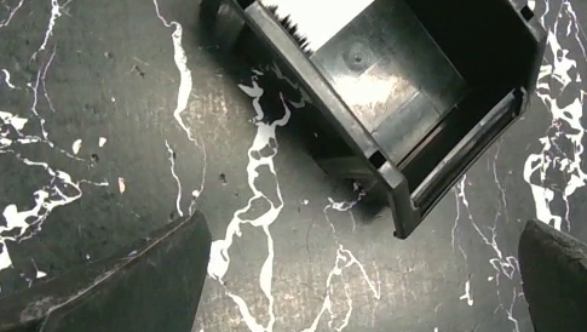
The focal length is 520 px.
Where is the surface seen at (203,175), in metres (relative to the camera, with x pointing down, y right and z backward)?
(0.005, -0.047, -0.293)

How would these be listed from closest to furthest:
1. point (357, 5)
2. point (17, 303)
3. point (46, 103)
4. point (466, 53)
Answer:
point (17, 303), point (357, 5), point (46, 103), point (466, 53)

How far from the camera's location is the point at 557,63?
0.35 metres

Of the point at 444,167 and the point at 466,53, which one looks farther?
the point at 466,53

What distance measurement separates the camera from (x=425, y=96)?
32.3 centimetres

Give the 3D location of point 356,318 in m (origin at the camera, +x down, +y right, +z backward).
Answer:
(0.091, 0.038, -0.311)

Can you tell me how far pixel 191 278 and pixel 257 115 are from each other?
169 mm

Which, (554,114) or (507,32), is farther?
(554,114)

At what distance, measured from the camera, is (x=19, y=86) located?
0.28 metres

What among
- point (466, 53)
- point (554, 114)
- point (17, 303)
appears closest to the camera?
point (17, 303)

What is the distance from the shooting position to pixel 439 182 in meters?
0.29

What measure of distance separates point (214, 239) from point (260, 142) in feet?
0.19

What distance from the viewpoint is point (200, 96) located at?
0.29 m

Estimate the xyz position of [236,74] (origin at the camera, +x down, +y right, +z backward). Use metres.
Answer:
(-0.051, -0.030, -0.299)

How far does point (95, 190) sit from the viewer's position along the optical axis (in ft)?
0.92

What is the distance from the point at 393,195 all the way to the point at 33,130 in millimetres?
180

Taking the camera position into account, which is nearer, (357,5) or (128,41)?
(357,5)

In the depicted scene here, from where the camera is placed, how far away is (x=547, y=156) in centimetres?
34.6

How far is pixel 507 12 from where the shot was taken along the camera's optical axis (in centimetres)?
25.7

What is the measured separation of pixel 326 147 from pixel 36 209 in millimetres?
147

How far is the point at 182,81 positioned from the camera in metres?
0.29

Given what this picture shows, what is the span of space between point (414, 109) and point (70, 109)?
191 mm

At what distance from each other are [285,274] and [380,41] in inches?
5.90
